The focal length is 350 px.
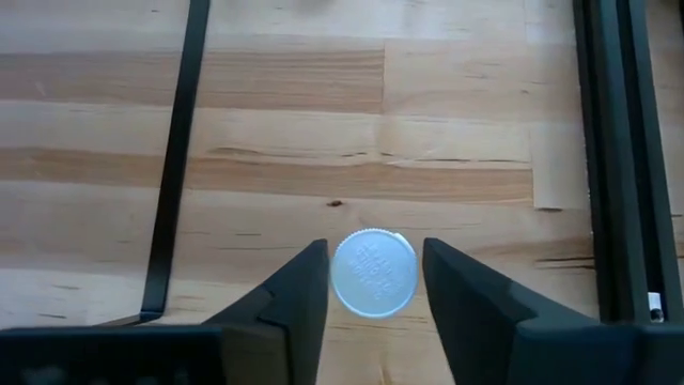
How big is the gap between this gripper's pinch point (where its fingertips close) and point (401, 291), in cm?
1.4

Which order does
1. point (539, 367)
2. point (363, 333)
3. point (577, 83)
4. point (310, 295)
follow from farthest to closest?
point (577, 83)
point (363, 333)
point (310, 295)
point (539, 367)

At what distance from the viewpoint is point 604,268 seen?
0.158 meters

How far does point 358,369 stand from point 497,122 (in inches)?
5.45

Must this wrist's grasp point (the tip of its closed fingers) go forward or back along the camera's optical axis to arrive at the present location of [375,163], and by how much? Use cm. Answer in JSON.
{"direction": "forward", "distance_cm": 6.7}

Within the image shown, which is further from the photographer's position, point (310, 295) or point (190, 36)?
point (190, 36)

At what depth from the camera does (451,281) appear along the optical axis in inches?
3.29

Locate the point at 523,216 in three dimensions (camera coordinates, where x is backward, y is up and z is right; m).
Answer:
(-0.168, -0.011, 0.085)

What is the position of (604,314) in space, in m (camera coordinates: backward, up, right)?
(-0.156, -0.055, 0.116)

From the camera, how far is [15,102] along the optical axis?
189 millimetres

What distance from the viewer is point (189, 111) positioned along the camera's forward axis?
7.27 inches

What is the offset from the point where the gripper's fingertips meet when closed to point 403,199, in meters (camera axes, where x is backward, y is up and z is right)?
(-0.062, 0.016, 0.016)

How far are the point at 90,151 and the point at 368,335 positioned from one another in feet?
0.564

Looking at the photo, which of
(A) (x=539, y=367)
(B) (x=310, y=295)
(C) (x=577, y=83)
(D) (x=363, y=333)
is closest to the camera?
(A) (x=539, y=367)

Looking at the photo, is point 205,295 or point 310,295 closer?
point 310,295

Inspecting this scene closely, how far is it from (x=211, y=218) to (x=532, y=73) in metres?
0.184

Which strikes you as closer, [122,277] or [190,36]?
[122,277]

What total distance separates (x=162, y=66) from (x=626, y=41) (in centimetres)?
24.0

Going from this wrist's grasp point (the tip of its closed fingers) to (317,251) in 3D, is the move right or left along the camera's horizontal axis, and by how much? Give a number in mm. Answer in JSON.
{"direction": "left", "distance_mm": 19}

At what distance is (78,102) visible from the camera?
18.8 cm

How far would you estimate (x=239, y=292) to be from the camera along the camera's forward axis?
16.5cm

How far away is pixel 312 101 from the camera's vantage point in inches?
7.24

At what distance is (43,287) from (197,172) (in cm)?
9.2

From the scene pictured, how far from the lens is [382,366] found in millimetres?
156

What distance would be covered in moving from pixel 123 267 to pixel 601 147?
0.240 meters

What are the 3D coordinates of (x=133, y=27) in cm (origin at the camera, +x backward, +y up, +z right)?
(-19.7, 9.5, -12.4)

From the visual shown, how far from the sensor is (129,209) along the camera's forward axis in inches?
6.88
